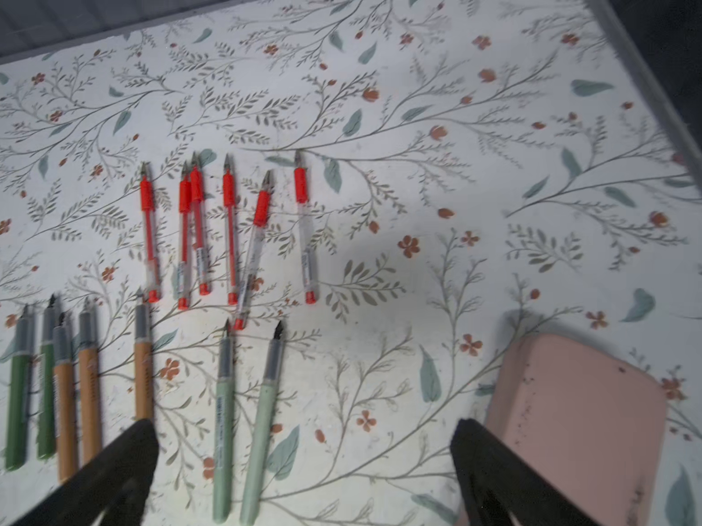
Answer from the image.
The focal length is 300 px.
Operator: How far apart are the fingertips and the pink case @ x=574, y=420?
A. 4.4 cm
B. 16.3 cm
C. 31.4 cm
D. 8.5 cm
Robot: B
Operator: In the approach direction, what's the distance between the fingertips and the pens @ x=87, y=388?
A. 10.7 cm
B. 5.6 cm
Robot: A
Operator: Give the horizontal offset in the image from the fingertips to the pens @ x=87, y=388.
A. right 17.4 cm
B. left 17.4 cm
Robot: B
